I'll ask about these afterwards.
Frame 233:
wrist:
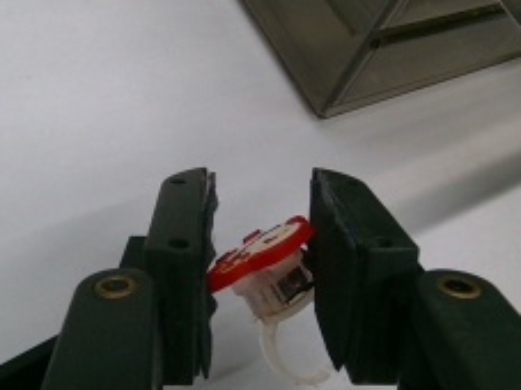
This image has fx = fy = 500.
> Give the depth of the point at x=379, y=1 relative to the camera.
130 millimeters
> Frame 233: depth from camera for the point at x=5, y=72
145 millimeters
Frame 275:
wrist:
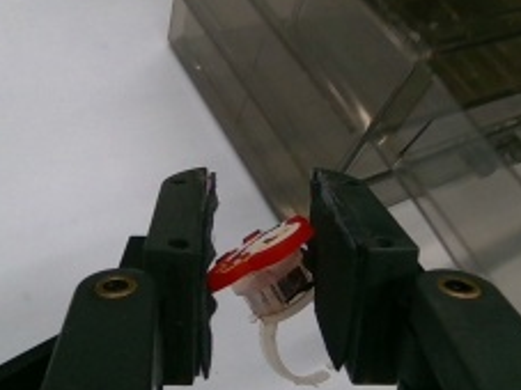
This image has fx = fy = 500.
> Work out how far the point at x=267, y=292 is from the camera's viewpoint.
93 millimeters
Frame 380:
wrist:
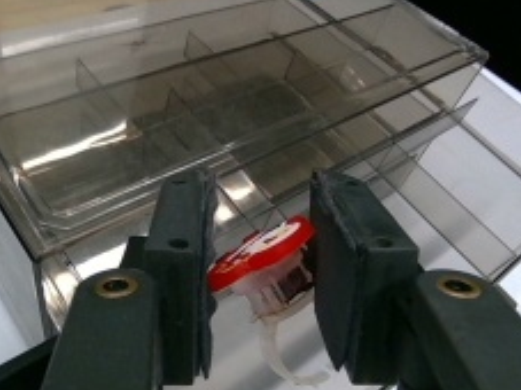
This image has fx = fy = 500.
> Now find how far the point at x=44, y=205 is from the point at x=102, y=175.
20 millimeters
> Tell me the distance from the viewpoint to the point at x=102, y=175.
142 millimeters
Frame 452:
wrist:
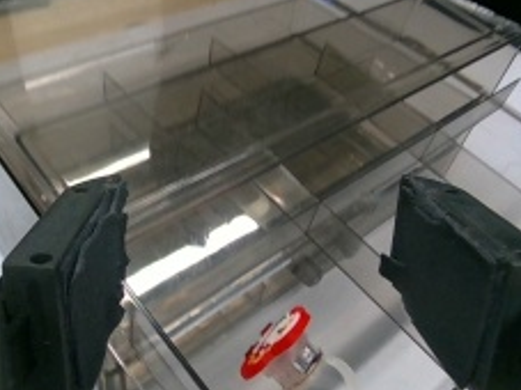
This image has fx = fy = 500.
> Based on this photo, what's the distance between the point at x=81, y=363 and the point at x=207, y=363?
136 millimeters
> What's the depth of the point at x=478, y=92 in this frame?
251 millimeters
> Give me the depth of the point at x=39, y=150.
139 millimeters
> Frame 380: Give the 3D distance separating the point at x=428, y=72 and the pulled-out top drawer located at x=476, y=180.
66 millimeters
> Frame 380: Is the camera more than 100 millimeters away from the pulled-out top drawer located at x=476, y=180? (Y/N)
Y
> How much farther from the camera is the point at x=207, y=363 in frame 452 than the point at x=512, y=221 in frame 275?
81 millimeters
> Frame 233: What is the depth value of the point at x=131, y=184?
140 millimeters
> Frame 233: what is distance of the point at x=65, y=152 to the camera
138 millimeters
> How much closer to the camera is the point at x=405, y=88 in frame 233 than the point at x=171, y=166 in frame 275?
39 millimeters
